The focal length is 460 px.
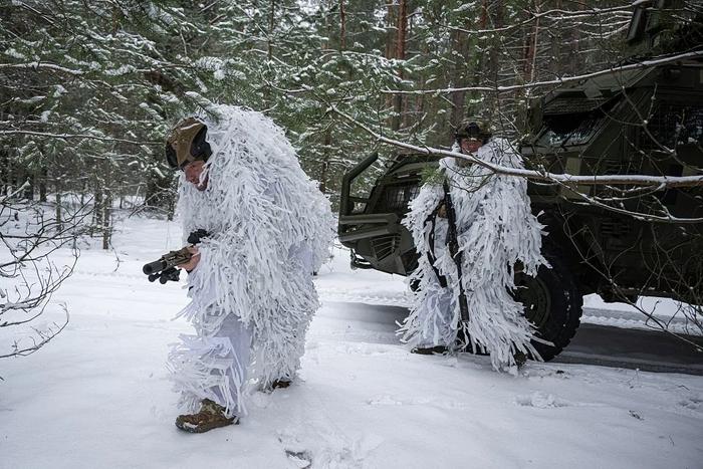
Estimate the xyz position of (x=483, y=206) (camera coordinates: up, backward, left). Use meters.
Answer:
(0.21, -3.46, -1.00)

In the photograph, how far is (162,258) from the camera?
7.01 ft

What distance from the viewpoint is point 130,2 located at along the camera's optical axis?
2.54m

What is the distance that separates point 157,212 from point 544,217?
13.5 m

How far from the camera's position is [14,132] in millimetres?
2508

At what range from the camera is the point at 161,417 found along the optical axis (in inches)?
92.0

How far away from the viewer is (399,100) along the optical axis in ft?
44.0

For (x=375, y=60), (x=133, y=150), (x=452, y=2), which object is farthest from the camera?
(x=133, y=150)

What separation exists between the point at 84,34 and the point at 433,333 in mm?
3137

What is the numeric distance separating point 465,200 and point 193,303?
220 cm

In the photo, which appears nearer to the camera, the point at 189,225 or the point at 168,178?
the point at 189,225

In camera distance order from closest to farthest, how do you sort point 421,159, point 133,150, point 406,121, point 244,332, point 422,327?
1. point 244,332
2. point 422,327
3. point 421,159
4. point 133,150
5. point 406,121

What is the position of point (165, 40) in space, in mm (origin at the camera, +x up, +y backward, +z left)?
(1307, -3080, 1256)

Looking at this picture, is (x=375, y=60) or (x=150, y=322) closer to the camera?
(x=150, y=322)

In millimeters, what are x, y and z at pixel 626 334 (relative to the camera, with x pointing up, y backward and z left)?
(-1166, -5305, -3190)

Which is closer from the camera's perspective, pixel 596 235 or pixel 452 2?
pixel 596 235

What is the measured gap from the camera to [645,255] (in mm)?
3971

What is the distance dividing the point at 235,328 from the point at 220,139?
0.96 metres

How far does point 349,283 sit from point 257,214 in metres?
5.62

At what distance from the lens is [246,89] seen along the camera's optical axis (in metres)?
3.08

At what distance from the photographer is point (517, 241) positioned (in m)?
3.37

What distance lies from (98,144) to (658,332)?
828 cm

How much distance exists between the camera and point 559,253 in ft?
12.8
